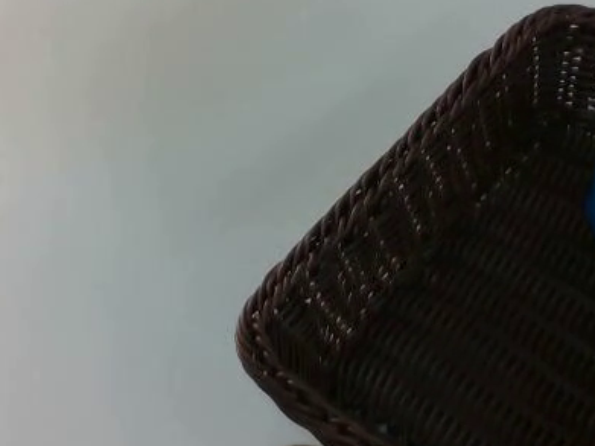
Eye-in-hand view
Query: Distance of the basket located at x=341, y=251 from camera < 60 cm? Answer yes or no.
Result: yes
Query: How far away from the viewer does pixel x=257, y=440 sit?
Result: Around 46.6 cm.
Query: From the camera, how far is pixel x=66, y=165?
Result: It's about 58.5 cm away.
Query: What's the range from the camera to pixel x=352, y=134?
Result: Roughly 58.2 cm from the viewpoint.
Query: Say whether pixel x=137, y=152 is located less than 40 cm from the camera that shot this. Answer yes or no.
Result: no
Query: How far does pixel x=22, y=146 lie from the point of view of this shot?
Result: 59.7 cm, roughly.
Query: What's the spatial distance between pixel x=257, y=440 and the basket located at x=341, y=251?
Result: roughly 10.5 cm
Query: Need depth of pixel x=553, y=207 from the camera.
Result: Its depth is about 52.2 cm.
